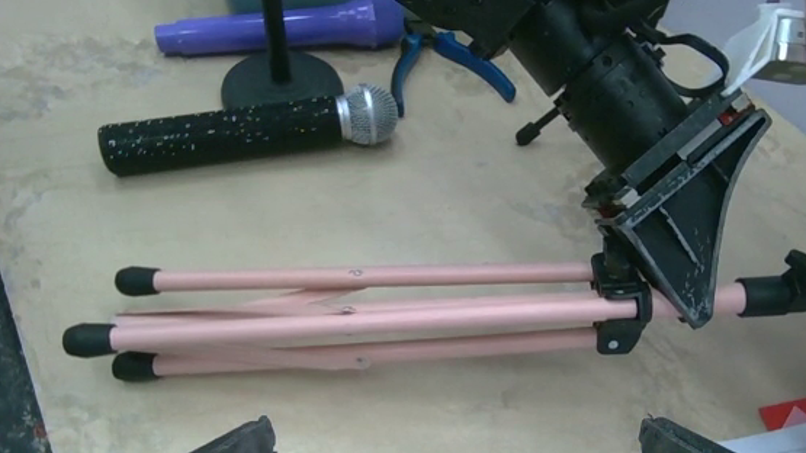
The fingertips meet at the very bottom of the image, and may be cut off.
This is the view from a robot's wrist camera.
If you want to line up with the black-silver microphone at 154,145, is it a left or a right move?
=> left
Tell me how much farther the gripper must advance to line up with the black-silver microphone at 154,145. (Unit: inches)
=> 13.9 in
